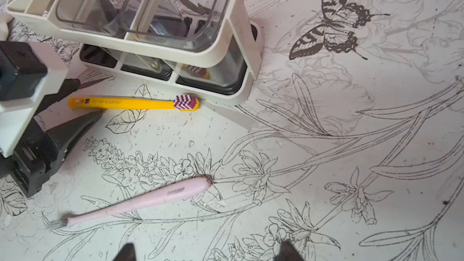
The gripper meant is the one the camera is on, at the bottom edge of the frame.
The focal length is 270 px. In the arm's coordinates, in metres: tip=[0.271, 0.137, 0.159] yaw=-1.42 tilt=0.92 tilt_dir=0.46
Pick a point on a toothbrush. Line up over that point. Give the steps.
Toothbrush: at (181, 190)
Where the gripper would land: (274, 242)
Offset right in the image ≈ -0.081 m
Offset up in the image ≈ 0.040 m
Image right, in the arm's axes = (cos(yaw), sin(yaw)) = (cos(-1.42), sin(-1.42)) = (0.150, -0.989)
Image up, in the arm's axes = (-sin(yaw), cos(yaw)) = (0.989, 0.150)
Move = offset right × image right + offset up × image up = -0.081 × (0.150, -0.989) + 0.040 × (0.989, 0.150) = (0.027, 0.086) m
Target = tip + move = (0.271, 0.137) + (0.027, 0.086) = (0.298, 0.223) m
Distance to move = √(0.027² + 0.086²) = 0.090 m
Already lined up (within 0.02 m)? 0.090 ≥ 0.02, so no
